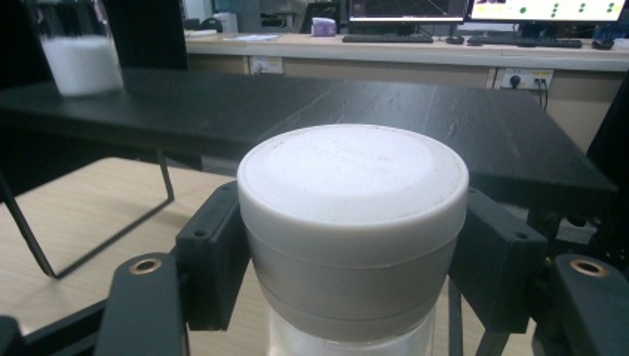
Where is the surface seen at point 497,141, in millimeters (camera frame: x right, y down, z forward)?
(110, -22, 193)

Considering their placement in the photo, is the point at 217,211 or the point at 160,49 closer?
the point at 217,211

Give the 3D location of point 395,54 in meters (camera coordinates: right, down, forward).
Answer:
(0.363, -0.555, 1.442)

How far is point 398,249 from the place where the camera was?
61 mm

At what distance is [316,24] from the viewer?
6.191 ft

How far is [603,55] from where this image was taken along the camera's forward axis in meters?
1.208

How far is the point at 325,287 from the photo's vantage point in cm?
6.5

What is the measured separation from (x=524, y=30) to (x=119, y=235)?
1878mm

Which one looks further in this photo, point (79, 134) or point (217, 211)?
point (79, 134)

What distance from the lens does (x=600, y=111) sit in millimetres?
1287

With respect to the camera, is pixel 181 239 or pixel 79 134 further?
pixel 79 134

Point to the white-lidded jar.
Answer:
(353, 223)

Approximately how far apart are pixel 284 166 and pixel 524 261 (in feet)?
0.185

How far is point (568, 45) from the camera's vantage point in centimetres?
131.1

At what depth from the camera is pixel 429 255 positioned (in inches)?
2.56

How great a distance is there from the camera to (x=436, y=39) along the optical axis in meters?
1.659

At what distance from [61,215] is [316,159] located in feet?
1.984

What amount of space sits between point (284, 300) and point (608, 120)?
1.356 meters
